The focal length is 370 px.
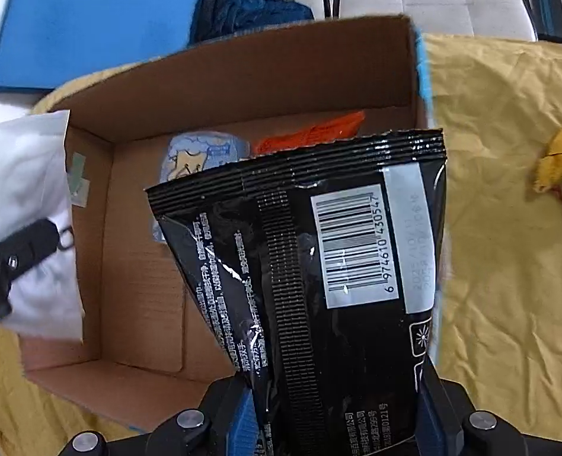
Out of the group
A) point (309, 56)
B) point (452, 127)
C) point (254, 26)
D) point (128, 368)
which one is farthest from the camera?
point (254, 26)

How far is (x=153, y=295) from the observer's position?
0.331 m

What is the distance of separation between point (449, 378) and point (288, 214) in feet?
0.704

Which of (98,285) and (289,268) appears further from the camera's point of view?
(98,285)

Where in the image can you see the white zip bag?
[6,209]

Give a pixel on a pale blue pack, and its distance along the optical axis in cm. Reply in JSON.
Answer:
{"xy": [196, 156], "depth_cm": 29.4}

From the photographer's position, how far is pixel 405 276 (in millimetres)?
86

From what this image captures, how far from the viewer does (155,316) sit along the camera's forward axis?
32.7 cm

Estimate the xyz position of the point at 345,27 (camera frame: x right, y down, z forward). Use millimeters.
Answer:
(34, -119, 190)

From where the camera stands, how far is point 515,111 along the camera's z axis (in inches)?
9.33

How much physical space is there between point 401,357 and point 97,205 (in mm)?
362

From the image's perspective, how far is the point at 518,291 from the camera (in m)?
0.225

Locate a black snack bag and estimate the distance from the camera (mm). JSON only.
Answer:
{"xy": [315, 286], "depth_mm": 92}

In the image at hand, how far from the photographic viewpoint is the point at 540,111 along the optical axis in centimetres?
22.9

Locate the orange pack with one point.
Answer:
(315,132)

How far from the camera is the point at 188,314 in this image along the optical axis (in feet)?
1.028

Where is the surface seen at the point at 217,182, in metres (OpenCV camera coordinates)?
(-0.017, -0.012, 0.096)

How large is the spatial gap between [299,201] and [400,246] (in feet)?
0.091

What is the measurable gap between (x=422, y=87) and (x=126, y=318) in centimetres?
33.0

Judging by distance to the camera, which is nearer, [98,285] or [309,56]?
[309,56]

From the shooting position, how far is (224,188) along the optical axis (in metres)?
0.096
